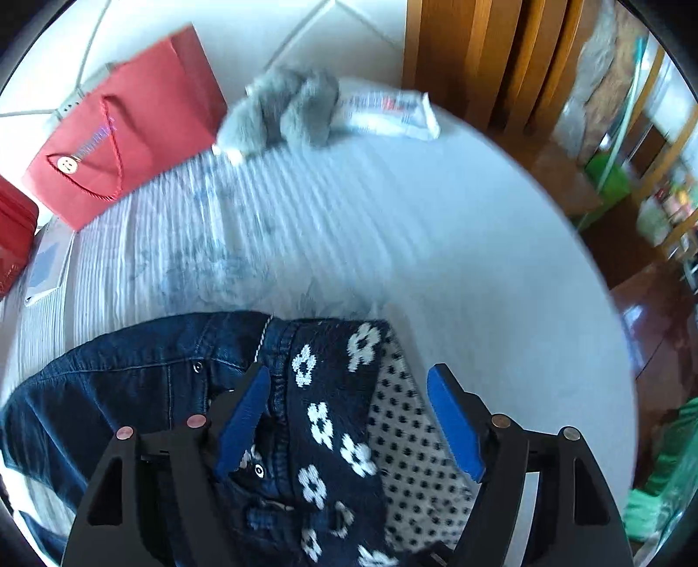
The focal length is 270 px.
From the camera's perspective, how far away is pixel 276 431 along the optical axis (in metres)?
0.130

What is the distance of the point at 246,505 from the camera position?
4.35 inches

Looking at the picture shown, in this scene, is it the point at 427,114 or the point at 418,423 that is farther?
the point at 427,114

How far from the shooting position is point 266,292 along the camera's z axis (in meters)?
0.189

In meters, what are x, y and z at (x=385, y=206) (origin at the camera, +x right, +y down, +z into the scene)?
(0.032, -0.073, 0.210)

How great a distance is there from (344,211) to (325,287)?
67 mm

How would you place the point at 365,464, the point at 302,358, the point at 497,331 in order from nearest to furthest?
the point at 365,464 < the point at 302,358 < the point at 497,331

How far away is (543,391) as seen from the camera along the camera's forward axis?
0.150 metres

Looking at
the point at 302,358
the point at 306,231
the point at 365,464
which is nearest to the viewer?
the point at 365,464

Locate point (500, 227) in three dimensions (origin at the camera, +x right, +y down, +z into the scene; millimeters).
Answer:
(133, -60, 199)

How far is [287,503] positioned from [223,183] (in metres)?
0.274

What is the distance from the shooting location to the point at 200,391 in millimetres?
145

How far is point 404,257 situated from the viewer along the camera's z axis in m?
0.193

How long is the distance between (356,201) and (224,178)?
0.142 meters

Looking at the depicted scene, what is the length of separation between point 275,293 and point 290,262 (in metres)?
0.026

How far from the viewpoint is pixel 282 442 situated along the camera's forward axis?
127 mm

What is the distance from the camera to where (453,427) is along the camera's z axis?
8.0 centimetres

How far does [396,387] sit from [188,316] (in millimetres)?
146

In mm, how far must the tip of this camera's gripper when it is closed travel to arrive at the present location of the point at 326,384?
14

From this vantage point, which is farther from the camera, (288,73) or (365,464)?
(288,73)

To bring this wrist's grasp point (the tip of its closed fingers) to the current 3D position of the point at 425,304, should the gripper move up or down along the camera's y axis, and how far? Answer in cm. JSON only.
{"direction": "up", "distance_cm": 3.1}

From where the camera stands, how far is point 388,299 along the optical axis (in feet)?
0.597

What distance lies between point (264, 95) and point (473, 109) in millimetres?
486

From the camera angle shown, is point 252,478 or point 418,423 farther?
point 418,423

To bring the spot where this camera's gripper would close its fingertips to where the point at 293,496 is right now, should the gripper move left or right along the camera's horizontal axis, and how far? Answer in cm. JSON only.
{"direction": "left", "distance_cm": 3.0}

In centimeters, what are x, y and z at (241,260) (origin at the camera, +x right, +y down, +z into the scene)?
(-8.3, -2.8, 20.0)

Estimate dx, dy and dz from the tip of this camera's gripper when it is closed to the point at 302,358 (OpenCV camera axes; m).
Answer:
(-0.025, -0.004, 0.010)
